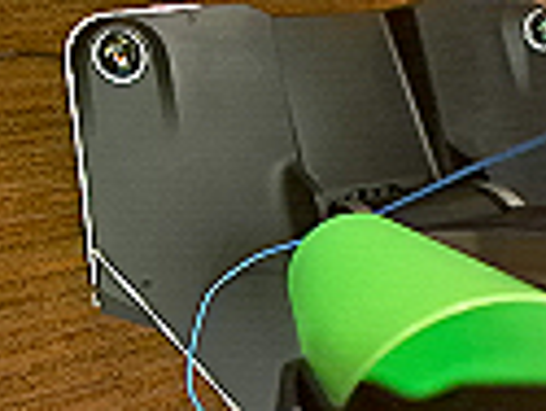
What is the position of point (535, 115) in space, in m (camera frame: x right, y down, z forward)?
(0.339, -0.117, 0.545)

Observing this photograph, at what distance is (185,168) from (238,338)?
180 millimetres

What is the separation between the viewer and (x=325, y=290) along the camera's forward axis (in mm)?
142

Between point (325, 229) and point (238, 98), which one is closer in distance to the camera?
point (325, 229)

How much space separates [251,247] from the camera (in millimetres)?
407

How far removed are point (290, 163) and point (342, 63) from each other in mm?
174

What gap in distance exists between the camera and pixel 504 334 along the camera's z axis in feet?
0.487

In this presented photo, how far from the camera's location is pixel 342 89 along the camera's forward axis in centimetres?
50.8

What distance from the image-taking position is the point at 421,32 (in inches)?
20.08

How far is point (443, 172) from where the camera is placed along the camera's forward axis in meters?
0.505

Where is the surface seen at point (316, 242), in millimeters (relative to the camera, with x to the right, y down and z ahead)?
(20, 17, 184)

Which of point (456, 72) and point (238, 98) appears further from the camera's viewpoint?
point (456, 72)

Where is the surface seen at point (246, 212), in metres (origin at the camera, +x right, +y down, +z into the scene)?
(-0.028, 0.007, 0.413)

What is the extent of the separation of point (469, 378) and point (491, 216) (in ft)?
0.746

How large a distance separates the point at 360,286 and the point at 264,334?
0.286 metres

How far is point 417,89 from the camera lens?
1.711 feet

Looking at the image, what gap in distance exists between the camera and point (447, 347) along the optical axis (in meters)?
0.170

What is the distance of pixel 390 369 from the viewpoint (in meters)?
0.174

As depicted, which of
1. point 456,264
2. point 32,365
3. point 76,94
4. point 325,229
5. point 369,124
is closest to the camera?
point 456,264

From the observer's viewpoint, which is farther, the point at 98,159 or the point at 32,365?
the point at 32,365

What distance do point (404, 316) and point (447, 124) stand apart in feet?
1.476

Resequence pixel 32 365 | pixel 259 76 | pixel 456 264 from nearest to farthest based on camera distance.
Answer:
pixel 456 264 → pixel 259 76 → pixel 32 365

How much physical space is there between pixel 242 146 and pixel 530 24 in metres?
0.425
